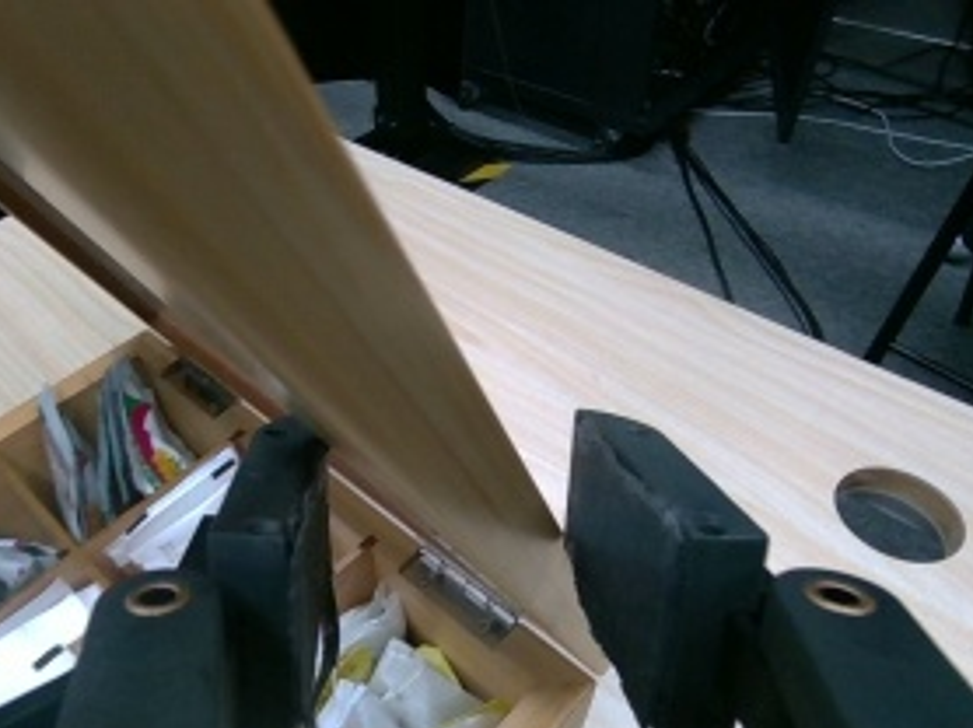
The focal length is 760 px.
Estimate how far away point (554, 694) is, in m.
0.21
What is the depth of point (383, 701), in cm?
23.8
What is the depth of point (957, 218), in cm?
89.9
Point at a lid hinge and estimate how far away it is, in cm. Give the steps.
Pixel: (432, 568)
Edges: (417, 555), (509, 630)
Size in pixels = sqrt((509 - 417)**2 + (630 - 555)**2) = 119 px
Actual size ~ 3.7 cm
Distance from the camera = focal length * actual size / size in pixels = 760 * 3.7 / 119 = 23.6 cm
